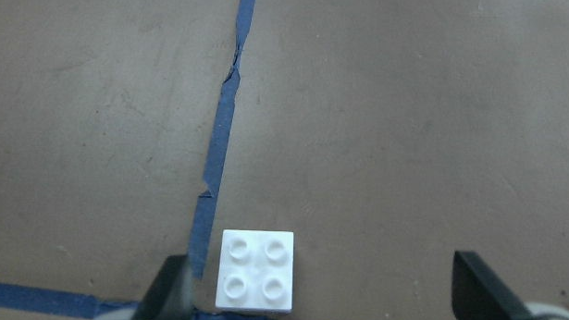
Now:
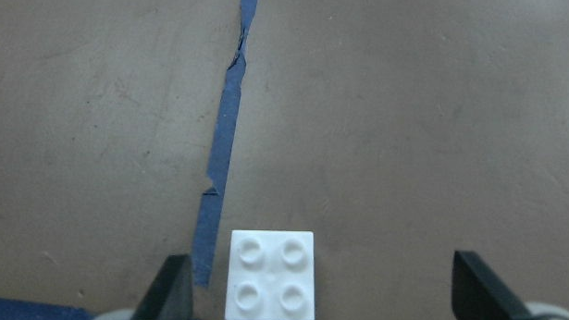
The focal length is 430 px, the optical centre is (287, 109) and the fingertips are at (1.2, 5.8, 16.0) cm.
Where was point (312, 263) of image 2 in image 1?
[291, 259]
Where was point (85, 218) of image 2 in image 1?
[95, 217]
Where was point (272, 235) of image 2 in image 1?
[258, 234]
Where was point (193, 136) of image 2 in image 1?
[191, 144]
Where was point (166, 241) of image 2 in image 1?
[166, 238]
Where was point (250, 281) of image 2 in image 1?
[238, 274]
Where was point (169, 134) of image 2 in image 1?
[170, 142]
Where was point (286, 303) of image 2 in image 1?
[268, 293]
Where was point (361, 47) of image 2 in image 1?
[344, 64]
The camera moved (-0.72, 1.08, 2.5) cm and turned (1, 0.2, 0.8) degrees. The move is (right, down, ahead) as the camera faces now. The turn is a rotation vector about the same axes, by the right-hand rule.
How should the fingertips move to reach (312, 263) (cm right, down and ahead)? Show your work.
Same point in image 1: (291, 259)
Lens distortion: small
With the camera's turn undone = (291, 259) rotated by (-1, -0.2, -0.8) degrees = (292, 267)
Disparity in x = 292 - 312 = -20 px
Pixels from centre = 292 - 287 = 5 px
Depth = (focal length × move right - pixels from centre × move ahead) / disparity = (430 × (-0.72) - 5 × 2.5) / (-20) = (-309.6 - 12.5) / (-20) = -322.1 / (-20) = 16.1 cm
Right of the camera = (x - centre x) × depth / focal length = (312 - 287) × 16.1 / 430 = 0.9 cm
Down from the camera = (y - centre y) × depth / focal length = (263 - 109) × 16.1 / 430 = 5.8 cm
From the fingertips = (right, down, depth) - fingertips = (0.9, 5.8, 16.1) - (1.2, 5.8, 16.0) = (-0.3, 0.0, 0.1) cm
Between the fingers? yes
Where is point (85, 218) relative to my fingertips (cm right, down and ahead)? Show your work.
Same point in image 1: (95, 217)
Lens distortion: small, but there's too little parallax to triangulate reliably
Estimated depth ≈ 19.1 cm
Right of the camera = (x - centre x) × depth / focal length = (85 - 287) × 19.1 / 430 = -9.0 cm
Down from the camera = (y - centre y) × depth / focal length = (218 - 109) × 19.1 / 430 = 4.8 cm
From the fingertips = (right, down, depth) - fingertips = (-9.0, 4.8, 19.1) - (1.2, 5.8, 16.0) = (-10.2, -1.0, 3.1) cm
Between the fingers? no
